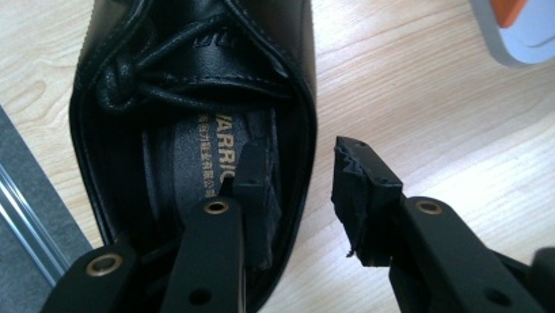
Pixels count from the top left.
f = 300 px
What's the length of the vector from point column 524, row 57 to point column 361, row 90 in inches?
Going straight from point column 524, row 57 to point column 361, row 90 covers 3.9 inches.
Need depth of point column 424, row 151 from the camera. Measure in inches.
Point column 424, row 151 lies at roughly 7.7 inches from the camera.
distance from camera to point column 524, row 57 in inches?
The range from the camera to point column 524, row 57 is 7.0 inches.
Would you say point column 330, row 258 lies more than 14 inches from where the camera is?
no
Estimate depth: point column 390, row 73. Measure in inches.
Point column 390, row 73 sits 7.3 inches from the camera.
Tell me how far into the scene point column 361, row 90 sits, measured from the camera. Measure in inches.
The distance between the lens and point column 361, row 90 is 7.3 inches.
